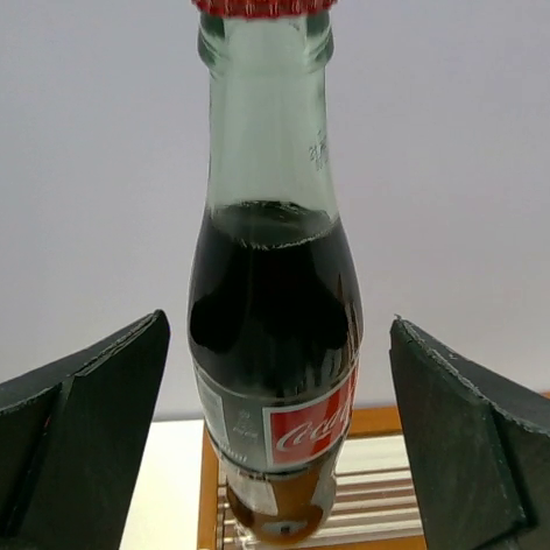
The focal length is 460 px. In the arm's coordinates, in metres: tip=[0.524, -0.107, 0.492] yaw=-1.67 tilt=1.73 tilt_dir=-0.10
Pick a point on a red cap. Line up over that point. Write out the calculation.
Red cap: at (273, 8)
Spot straight below the gripper: (278, 327)
Offset right in the picture ≈ -0.001 m
Offset up in the picture ≈ -0.001 m
Picture right, in the arm's axes = (cos(yaw), sin(yaw)) = (cos(-1.67), sin(-1.67)) = (-0.099, -0.995)
Picture up, in the arm's axes = (-sin(yaw), cos(yaw)) = (0.995, -0.099)
Move = offset right × picture right + offset up × picture up = -0.001 × (-0.099, -0.995) + (-0.001) × (0.995, -0.099) = (-0.001, 0.001) m
Target = tip + move = (0.524, -0.107) + (-0.001, 0.001) = (0.523, -0.106) m
Distance to move = √((-0.001)² + 0.001²) = 0.001 m
Lined up to begin with (within 0.02 m)? 0.001 < 0.02, so yes
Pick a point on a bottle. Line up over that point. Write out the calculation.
Bottle: at (276, 316)
Spot straight below the gripper: (278, 327)
Offset right in the picture ≈ 0.000 m
Offset up in the picture ≈ -0.009 m, after correcting for the viewing angle (in raw pixels, the point is above the landing spot)
Picture right, in the arm's axes = (cos(yaw), sin(yaw)) = (cos(-1.67), sin(-1.67)) = (-0.099, -0.995)
Picture up, in the arm's axes = (-sin(yaw), cos(yaw)) = (0.995, -0.099)
Move = offset right × picture right + offset up × picture up = 0.000 × (-0.099, -0.995) + (-0.009) × (0.995, -0.099) = (-0.009, 0.001) m
Target = tip + move = (0.524, -0.107) + (-0.009, 0.001) = (0.515, -0.106) m
Distance to move = √((-0.009)² + 0.001²) = 0.009 m
Lined up to begin with (within 0.02 m)? 0.009 < 0.02, so yes
